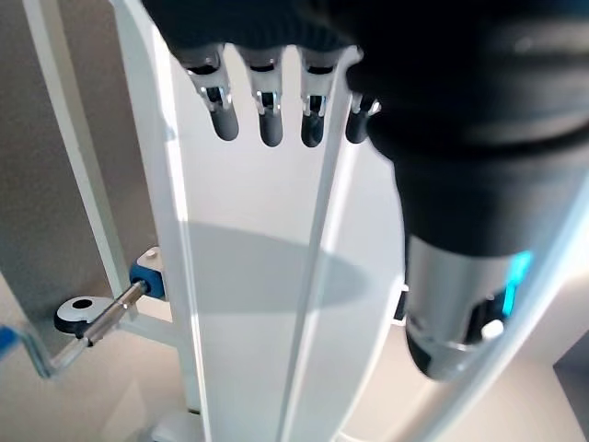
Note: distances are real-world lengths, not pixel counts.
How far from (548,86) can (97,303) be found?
768 millimetres

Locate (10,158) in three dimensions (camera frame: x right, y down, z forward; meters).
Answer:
(-0.486, -0.130, 0.480)

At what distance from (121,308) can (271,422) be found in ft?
0.82

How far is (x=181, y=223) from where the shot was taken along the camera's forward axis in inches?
10.79

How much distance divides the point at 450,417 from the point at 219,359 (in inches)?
11.02

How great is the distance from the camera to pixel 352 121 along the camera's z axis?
0.16m

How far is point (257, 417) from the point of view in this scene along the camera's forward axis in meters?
0.39

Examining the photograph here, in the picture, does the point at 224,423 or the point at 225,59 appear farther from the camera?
the point at 224,423

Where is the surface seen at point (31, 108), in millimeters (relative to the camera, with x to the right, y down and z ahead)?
(-460, -219, 491)

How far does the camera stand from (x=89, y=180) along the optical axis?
483mm

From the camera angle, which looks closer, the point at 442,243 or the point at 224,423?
the point at 442,243

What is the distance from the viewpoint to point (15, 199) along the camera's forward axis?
0.50 meters

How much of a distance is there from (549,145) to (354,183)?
17.2 cm

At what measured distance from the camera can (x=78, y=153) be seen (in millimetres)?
461

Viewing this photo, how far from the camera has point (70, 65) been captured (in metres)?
0.43

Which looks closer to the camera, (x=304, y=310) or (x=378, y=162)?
(x=378, y=162)

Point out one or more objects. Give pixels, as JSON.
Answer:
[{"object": "white foot board", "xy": [268, 305]}]

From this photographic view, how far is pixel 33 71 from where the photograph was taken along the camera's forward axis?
1.576ft
